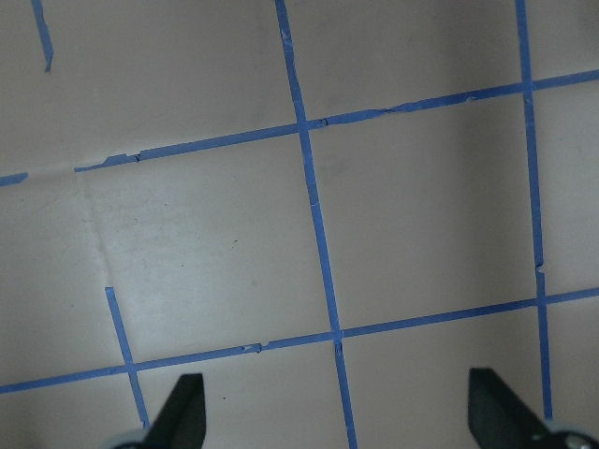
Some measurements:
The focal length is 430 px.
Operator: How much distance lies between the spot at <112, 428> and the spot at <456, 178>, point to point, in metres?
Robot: 0.507 m
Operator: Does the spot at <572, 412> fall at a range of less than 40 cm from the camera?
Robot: no
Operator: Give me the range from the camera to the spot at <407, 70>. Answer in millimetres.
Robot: 450 mm
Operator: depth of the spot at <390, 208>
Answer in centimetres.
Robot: 48.1 cm
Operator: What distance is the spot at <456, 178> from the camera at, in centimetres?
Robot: 47.5 cm
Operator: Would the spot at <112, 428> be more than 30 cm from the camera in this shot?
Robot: yes
